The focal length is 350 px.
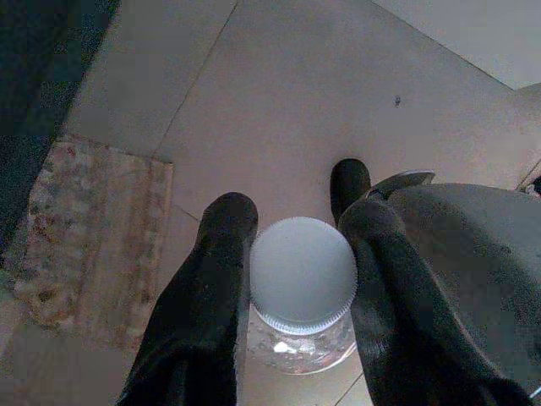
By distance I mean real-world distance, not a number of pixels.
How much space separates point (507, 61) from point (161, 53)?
555 mm

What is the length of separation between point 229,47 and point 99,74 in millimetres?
246

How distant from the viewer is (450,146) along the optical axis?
59.6 cm

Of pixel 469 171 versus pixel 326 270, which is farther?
pixel 469 171

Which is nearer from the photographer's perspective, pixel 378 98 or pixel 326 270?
pixel 326 270

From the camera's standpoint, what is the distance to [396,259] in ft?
0.25

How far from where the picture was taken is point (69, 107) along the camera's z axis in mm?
638

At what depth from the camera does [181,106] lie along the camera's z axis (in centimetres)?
62.9

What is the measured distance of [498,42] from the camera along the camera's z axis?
0.47 meters

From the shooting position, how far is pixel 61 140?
0.65m

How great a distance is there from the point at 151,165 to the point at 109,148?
88mm

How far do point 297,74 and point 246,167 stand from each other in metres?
0.19

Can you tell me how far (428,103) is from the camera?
0.59 metres

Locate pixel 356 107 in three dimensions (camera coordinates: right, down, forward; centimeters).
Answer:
(14.4, -16.4, 59.9)

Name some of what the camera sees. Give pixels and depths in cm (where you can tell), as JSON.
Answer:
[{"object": "clear bottle", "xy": [303, 283]}, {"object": "tiled floor", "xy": [279, 101], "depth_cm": 61.0}]

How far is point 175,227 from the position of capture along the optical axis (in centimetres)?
66.4

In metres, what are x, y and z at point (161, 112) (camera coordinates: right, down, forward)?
(-0.205, -0.164, 0.633)

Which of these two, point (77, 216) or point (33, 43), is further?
point (77, 216)
